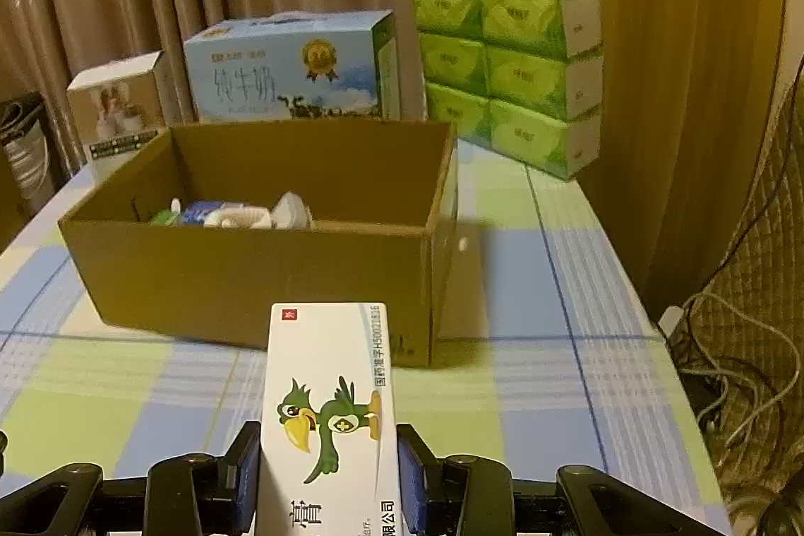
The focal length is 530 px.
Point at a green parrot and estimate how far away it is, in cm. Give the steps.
Location: (338, 414)
Endpoints: (287, 437), (379, 399)
Apparent span = sqrt((379 - 287)^2 + (437 - 399)^2) = 100 px
Real span: about 2.6 cm
Distance from the camera = focal length * real span / apparent span = 530 * 2.6 / 100 = 13.8 cm
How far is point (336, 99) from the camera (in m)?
0.644
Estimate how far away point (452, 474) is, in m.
0.100
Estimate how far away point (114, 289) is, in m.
0.469
